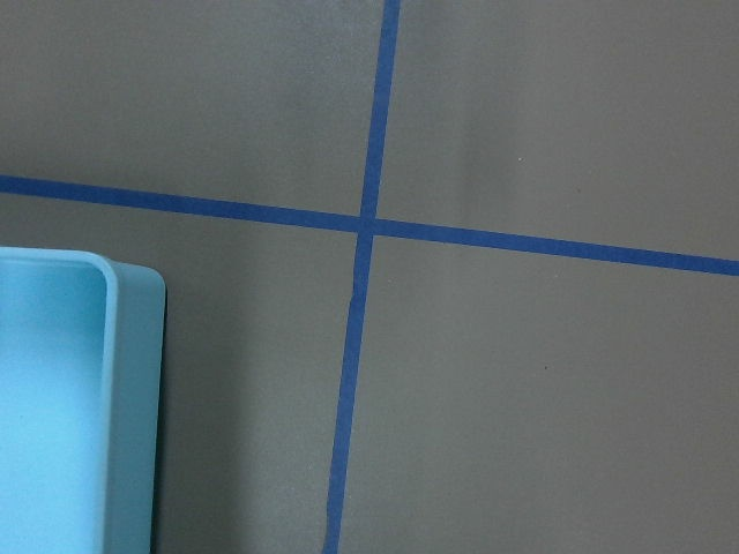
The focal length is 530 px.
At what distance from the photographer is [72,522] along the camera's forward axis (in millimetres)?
323

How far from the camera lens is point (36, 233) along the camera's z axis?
32.1cm

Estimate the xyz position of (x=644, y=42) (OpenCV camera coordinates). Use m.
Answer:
(0.180, -0.153, 0.347)

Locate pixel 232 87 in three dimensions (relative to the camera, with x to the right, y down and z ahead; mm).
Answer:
(-84, -116, 327)

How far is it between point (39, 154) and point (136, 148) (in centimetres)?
5.7

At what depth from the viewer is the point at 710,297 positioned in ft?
1.173

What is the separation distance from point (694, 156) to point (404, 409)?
0.835 feet

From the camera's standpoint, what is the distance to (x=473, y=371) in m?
0.346

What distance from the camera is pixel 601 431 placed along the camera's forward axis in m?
0.355

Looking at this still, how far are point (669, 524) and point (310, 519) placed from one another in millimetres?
243

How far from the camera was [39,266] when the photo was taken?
31.8 centimetres

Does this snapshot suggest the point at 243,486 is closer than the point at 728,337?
Yes

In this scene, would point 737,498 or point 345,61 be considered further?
point 737,498

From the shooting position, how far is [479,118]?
0.340 meters

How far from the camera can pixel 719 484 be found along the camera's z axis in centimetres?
36.3

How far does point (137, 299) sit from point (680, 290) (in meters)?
0.335

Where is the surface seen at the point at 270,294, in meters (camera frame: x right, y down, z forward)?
(-0.062, 0.012, 0.334)

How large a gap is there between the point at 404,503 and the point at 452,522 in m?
0.034

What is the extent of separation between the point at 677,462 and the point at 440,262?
0.697 ft

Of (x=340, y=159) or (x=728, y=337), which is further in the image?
(x=728, y=337)

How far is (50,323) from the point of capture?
320mm
